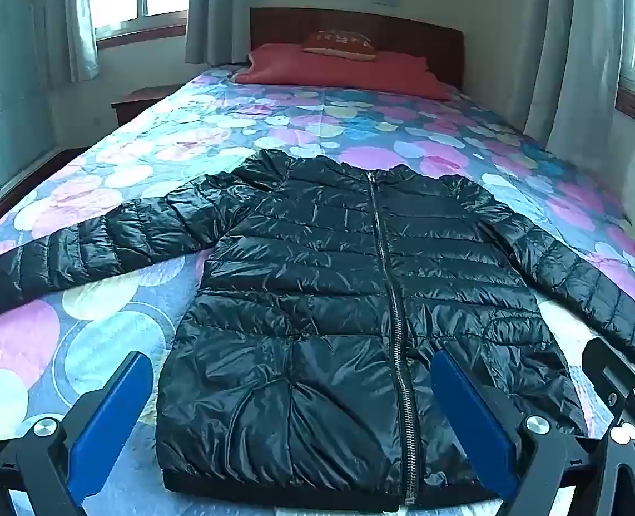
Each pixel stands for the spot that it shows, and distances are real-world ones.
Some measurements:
need distance the point at (345, 144) to the point at (332, 44)
Use a full sentence.
The straight-line distance between the point at (345, 144) and the point at (332, 44) is 95.9 centimetres.
Where along the depth axis is the point at (345, 144), counting from the camera? Use a full sentence.
The picture puts the point at (345, 144) at a depth of 77.7 centimetres.
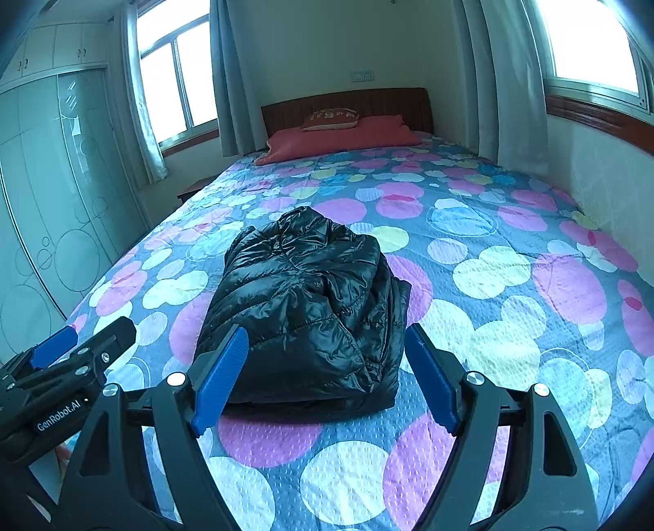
need distance the point at (163, 359) to the point at (284, 290)
Use a full sentence.
The straight-line distance between the point at (163, 359) and the point at (284, 290) is 25.2 centimetres.
Where along the depth axis is the point at (175, 207), counting from the camera? Use a full sentence.
The picture puts the point at (175, 207) at a depth of 208.4 centimetres.
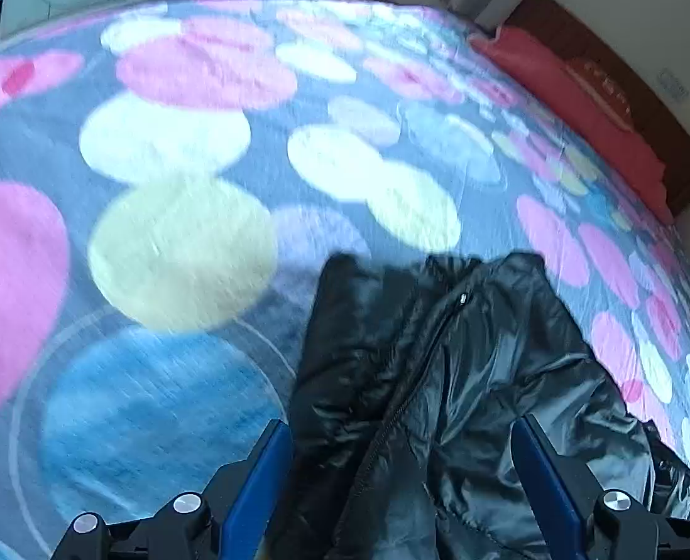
need distance the point at (178, 375) to the point at (615, 139)
Use a full sentence.
The straight-line distance between the point at (178, 375) and the point at (615, 139) is 152.5 centimetres.
Where along the depth axis is the point at (96, 246), counting from the camera? Use a full sentence.
The picture puts the point at (96, 246) at a depth of 17.1 centimetres.
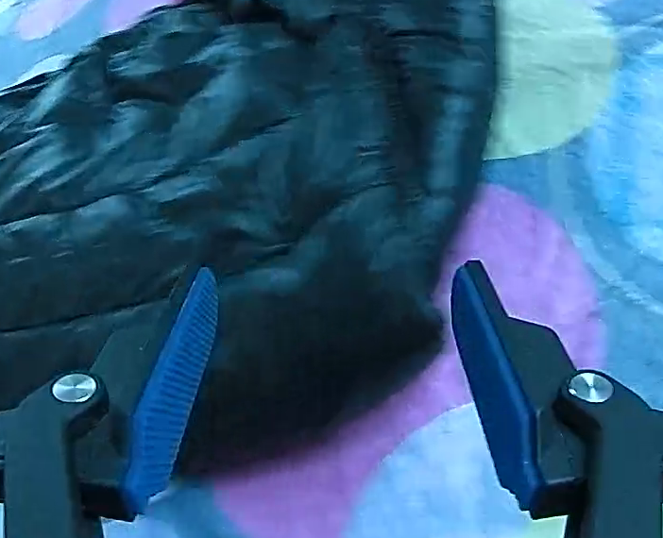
need distance the point at (456, 432) to the point at (109, 196)
Use a full sentence.
The straight-line distance between the point at (456, 432) and the point at (109, 196) is 15.6 centimetres.
Where along the depth axis is the point at (385, 176), counting from the camera? Use a full sentence.
The picture puts the point at (385, 176) at a depth of 17.1 centimetres.
